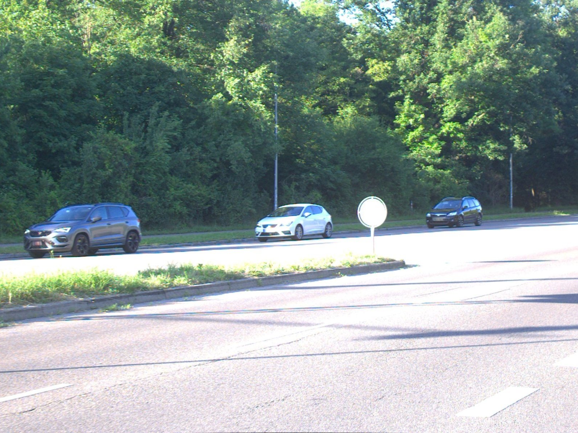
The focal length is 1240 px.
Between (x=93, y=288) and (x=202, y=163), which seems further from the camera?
(x=202, y=163)

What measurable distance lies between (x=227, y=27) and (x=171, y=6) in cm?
461

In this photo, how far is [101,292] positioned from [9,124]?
34242 mm

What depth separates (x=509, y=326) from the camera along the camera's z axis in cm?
1479

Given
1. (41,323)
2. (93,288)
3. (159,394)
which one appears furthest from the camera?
(93,288)

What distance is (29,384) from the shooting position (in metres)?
10.0

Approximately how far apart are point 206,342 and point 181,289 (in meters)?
5.70

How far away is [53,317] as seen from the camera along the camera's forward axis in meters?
15.5

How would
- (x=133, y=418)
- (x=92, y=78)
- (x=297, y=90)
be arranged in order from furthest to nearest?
1. (x=297, y=90)
2. (x=92, y=78)
3. (x=133, y=418)

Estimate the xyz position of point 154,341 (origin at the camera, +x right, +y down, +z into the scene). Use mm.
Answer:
(-1413, 1307, 12988)

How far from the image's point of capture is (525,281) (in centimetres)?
2202

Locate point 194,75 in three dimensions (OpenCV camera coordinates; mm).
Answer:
(-4529, -6737, 59573)

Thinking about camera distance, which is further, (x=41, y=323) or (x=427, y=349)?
(x=41, y=323)

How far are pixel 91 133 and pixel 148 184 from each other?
3.38 metres

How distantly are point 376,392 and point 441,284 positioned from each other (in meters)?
11.6

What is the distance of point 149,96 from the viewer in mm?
58959

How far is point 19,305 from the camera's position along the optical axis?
604 inches

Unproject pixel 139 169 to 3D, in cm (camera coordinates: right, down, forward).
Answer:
(-636, -201, 5284)

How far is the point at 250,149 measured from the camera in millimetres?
57802

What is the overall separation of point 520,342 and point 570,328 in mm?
1823

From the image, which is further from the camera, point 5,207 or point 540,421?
point 5,207

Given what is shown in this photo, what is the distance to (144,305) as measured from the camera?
17.1 metres

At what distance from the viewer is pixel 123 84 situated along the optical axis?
57727 mm
